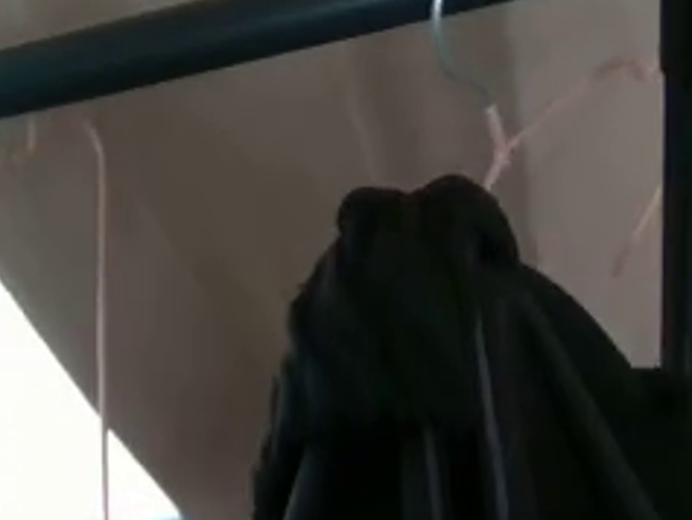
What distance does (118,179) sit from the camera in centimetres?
60.4

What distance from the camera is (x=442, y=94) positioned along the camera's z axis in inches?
22.73

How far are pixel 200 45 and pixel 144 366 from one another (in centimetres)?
48.7

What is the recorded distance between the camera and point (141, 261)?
26.29 inches

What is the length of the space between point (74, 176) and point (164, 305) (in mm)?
140

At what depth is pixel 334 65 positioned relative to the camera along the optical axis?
556 millimetres

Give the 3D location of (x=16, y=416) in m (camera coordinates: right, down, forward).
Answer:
(-0.436, 0.208, 1.252)

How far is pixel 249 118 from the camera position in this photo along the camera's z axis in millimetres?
573

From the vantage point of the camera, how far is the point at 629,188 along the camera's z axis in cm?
64.5

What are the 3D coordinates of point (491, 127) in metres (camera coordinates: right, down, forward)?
(0.089, -0.080, 0.583)

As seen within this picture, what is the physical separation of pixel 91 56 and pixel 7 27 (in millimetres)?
221

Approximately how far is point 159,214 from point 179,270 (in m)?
0.061

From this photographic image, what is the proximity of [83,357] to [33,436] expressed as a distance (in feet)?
2.064

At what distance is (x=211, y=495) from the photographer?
90.4 cm

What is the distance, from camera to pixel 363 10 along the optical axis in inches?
11.72

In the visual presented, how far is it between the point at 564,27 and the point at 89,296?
0.376 meters

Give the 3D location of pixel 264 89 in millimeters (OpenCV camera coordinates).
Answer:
(-47, -98, 560)

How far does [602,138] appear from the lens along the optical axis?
607 mm
